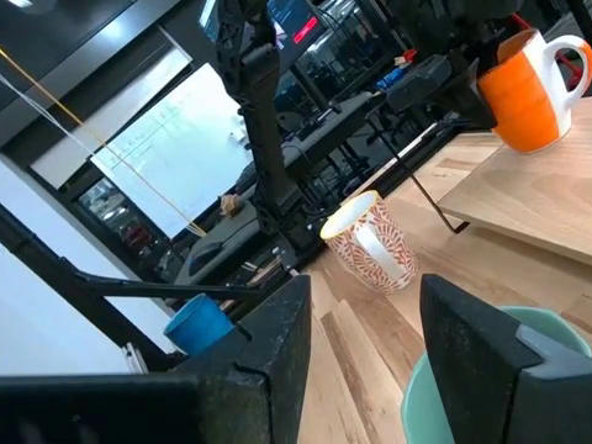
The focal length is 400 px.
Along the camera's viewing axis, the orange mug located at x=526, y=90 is 37 centimeters out.
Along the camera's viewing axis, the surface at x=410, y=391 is 19 centimeters out.
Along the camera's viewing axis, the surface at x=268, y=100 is 58 centimeters out.
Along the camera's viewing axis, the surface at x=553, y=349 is 6 centimeters out.
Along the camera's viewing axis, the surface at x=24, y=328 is 287 centimeters out.
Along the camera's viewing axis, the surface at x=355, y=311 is 50 centimeters out.
